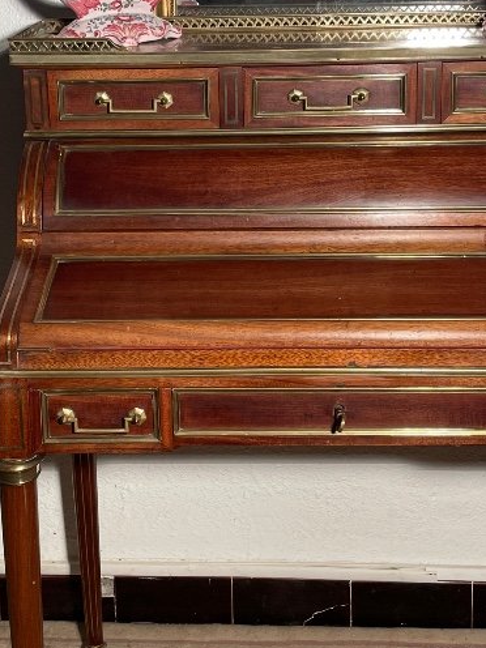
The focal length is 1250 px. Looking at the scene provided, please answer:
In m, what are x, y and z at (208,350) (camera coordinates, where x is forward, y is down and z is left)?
(2.05, 0.04, 0.06)

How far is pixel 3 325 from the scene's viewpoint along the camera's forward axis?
2.08 m

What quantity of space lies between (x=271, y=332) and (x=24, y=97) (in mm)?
871

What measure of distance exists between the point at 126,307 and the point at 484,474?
4.03ft

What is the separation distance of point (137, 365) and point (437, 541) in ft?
4.11

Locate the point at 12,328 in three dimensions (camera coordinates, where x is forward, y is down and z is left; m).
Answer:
(2.07, 0.01, 0.38)

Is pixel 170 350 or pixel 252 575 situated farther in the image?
pixel 252 575

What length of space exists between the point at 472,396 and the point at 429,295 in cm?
18

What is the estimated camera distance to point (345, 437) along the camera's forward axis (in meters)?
2.13

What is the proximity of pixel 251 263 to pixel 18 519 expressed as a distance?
600 mm

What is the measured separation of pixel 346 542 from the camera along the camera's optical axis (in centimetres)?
306

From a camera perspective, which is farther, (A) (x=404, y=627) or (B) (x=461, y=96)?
(A) (x=404, y=627)

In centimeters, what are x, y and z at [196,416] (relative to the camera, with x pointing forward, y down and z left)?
(211, 15, 8)

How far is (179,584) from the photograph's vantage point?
10.2 ft

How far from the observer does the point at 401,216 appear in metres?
2.29

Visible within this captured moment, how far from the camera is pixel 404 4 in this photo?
2.57 metres

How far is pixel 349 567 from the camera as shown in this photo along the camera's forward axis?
121 inches

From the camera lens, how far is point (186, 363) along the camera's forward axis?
81.1 inches

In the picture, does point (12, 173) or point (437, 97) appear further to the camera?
point (12, 173)

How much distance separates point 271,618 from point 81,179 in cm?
132

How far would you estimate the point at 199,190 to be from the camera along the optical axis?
2322 millimetres
